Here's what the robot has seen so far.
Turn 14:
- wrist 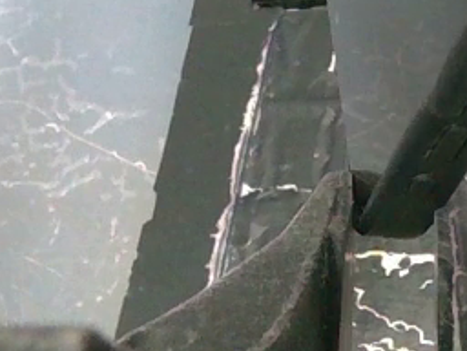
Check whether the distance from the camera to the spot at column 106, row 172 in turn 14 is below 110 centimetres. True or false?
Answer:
true
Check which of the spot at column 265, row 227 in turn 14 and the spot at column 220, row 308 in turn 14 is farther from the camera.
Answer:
The spot at column 265, row 227 in turn 14 sits farther back.
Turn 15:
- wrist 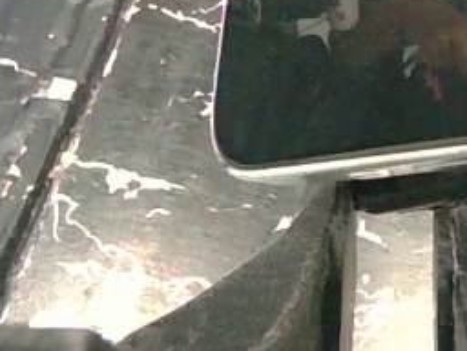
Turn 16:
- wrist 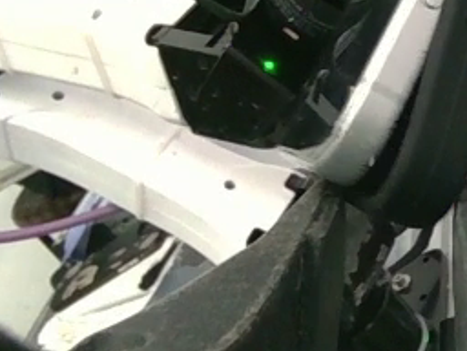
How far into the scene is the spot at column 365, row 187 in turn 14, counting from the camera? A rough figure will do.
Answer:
Around 13 centimetres.
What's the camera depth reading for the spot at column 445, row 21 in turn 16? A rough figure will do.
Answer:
Looks like 12 centimetres.
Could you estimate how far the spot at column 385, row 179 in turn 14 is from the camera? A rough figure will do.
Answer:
I'd estimate 12 centimetres.
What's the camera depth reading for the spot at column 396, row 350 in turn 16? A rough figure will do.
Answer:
Roughly 51 centimetres.
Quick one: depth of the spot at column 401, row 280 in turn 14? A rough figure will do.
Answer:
It's about 38 centimetres away.
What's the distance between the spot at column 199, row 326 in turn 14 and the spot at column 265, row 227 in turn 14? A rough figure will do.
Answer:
Around 35 centimetres.
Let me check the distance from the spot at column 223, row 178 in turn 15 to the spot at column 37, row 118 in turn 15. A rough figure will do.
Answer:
9 centimetres
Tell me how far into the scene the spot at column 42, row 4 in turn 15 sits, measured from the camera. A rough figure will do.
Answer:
It's 39 centimetres away.
